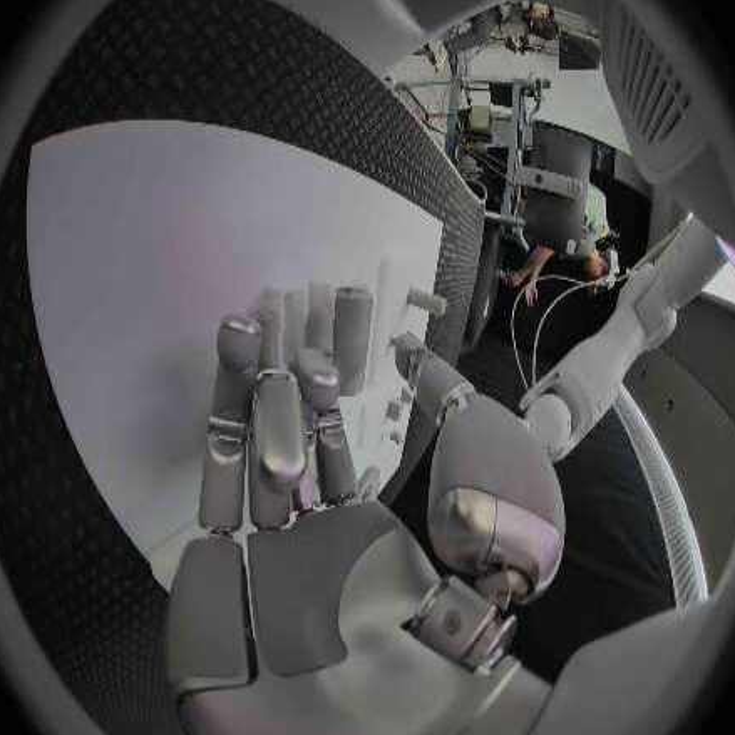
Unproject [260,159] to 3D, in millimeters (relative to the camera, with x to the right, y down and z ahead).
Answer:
(-53, -84, 87)

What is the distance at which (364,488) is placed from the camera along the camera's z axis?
28.9cm

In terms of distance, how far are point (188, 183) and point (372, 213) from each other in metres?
0.13

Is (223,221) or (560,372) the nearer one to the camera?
(223,221)

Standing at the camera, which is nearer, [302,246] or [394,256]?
[302,246]

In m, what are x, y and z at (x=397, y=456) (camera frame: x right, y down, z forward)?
(0.059, 0.137, 0.418)

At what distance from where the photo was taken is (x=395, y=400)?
0.953 ft

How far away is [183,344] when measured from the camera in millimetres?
85

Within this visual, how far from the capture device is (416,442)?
0.55m

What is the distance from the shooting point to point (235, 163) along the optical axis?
0.256ft

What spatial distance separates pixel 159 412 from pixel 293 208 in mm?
113

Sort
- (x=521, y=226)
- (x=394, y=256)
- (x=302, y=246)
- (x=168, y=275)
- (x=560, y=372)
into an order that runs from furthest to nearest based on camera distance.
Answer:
1. (x=521, y=226)
2. (x=560, y=372)
3. (x=394, y=256)
4. (x=302, y=246)
5. (x=168, y=275)

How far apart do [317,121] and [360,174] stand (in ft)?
0.16

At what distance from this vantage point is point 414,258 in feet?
0.81

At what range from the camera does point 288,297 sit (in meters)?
0.13

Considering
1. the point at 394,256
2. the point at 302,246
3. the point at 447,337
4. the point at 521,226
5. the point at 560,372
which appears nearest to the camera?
the point at 302,246

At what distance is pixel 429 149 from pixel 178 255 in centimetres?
27.4

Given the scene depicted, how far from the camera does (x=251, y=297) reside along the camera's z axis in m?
0.11

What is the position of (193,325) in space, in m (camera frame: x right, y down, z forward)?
(-0.083, -0.016, 0.087)

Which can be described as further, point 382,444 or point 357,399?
point 382,444

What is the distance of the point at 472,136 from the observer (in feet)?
3.16

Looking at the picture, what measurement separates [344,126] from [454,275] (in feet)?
1.17

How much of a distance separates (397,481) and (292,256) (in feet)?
1.65
